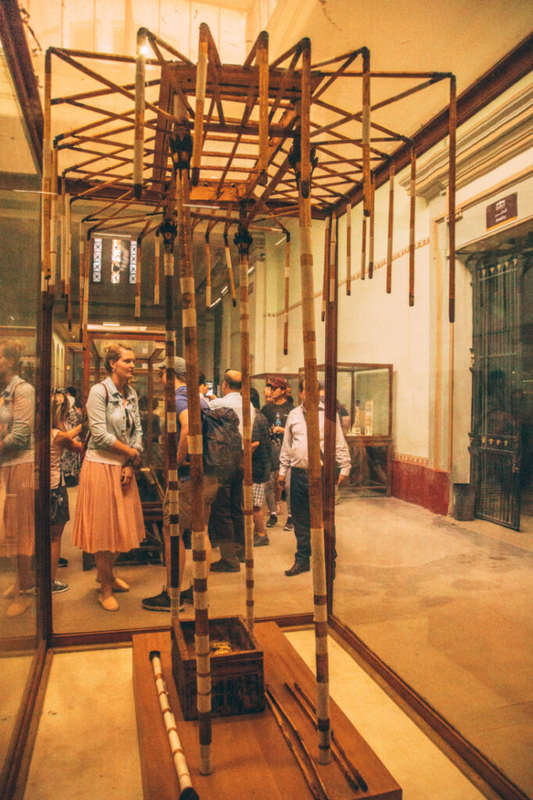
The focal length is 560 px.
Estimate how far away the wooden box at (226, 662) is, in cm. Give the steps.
Endpoints: (218, 618), (218, 717)
Real size ≈ 27.2 cm
Apparent size = 717 - 618 = 99 px
Depth = focal length × real size / apparent size = 560 × 27.2 / 99 = 153.9 cm
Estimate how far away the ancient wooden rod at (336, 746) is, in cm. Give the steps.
Endpoints: (293, 683), (364, 792)
Real size ≈ 30.3 cm
Apparent size = √((364 - 293)² + (792 - 683)²) = 130 px
Depth = focal length × real size / apparent size = 560 × 30.3 / 130 = 130.5 cm
